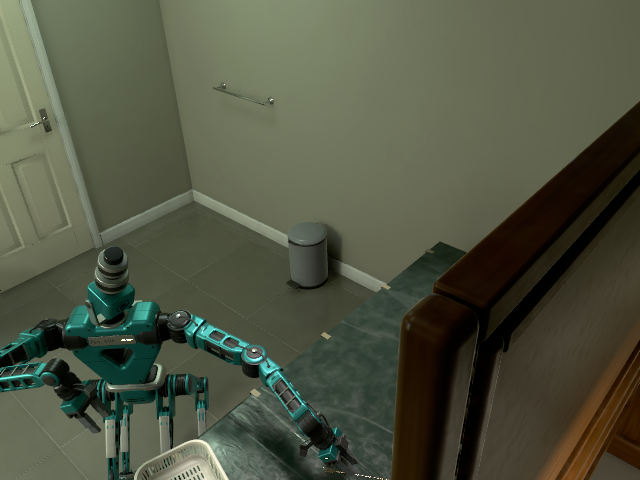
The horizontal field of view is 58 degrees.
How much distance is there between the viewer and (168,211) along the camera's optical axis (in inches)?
179.28

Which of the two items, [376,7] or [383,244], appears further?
[383,244]

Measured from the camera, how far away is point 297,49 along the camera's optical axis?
126.42 inches

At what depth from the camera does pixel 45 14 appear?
335.9 centimetres

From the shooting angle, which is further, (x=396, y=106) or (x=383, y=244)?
(x=383, y=244)

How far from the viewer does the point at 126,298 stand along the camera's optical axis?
1.840 m

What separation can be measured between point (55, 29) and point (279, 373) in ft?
9.068

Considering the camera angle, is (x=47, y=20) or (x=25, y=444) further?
(x=47, y=20)

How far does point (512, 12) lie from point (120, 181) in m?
2.913

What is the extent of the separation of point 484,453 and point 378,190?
2574 millimetres

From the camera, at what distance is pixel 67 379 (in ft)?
5.273

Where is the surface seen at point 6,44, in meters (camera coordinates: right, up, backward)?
(-1.787, 1.114, -3.270)

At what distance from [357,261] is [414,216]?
2.082ft

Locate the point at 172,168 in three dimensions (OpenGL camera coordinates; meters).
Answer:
(-1.144, 0.555, -4.450)

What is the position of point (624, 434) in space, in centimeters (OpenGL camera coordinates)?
(136.4, -87.1, -256.9)

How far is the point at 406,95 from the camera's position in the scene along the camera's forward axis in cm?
285.1

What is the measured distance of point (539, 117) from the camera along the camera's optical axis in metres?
2.440

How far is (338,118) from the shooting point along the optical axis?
323.2cm

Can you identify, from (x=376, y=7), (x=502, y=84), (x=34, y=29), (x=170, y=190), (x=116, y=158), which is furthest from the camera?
(x=170, y=190)

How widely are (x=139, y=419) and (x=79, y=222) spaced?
170.7cm

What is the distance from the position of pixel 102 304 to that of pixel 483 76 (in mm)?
1832

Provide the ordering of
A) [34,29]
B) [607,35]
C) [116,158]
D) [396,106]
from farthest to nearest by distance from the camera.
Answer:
[116,158]
[34,29]
[396,106]
[607,35]

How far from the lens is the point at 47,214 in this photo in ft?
12.524
